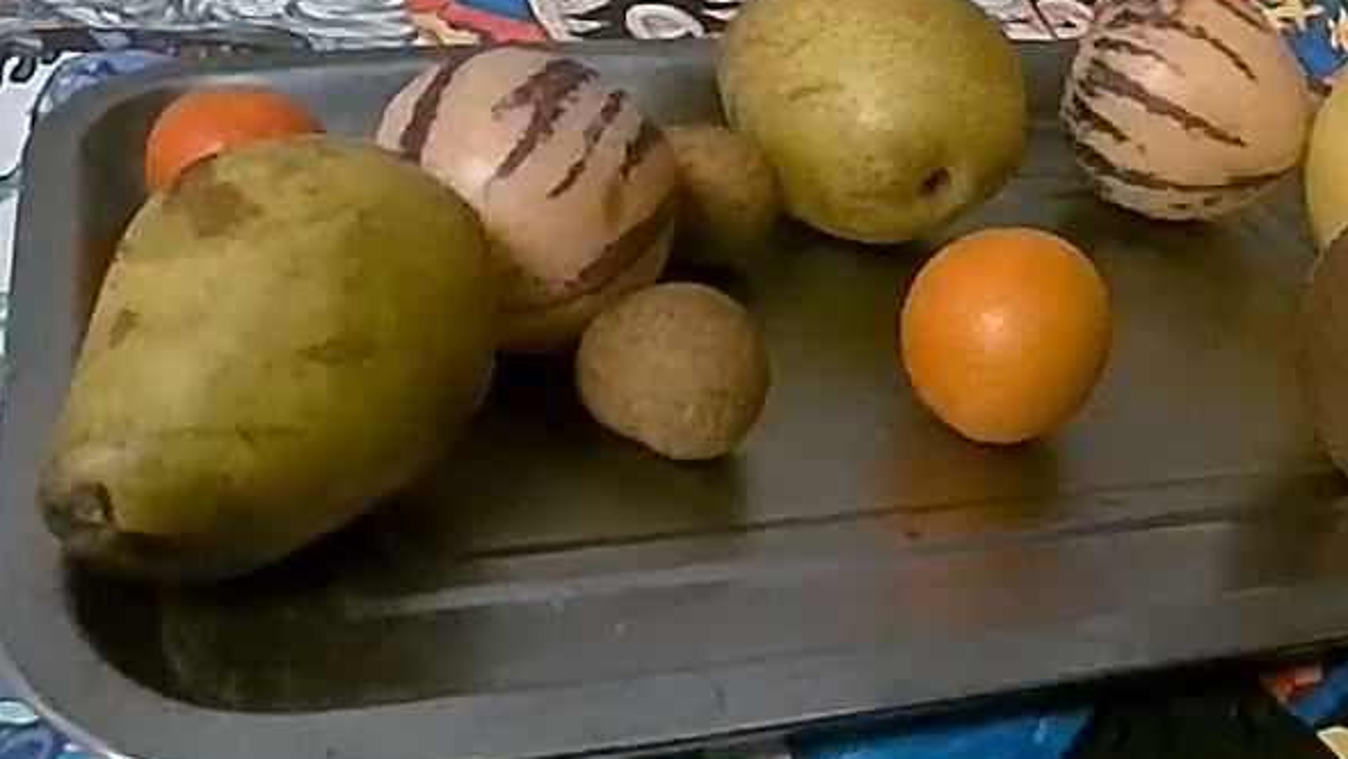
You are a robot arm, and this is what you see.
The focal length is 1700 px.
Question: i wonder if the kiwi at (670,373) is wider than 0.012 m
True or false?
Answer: true

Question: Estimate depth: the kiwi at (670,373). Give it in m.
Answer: 0.251 m

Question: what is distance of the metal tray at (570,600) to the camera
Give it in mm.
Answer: 241 mm

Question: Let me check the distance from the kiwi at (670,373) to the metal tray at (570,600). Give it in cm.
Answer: 3.8 cm

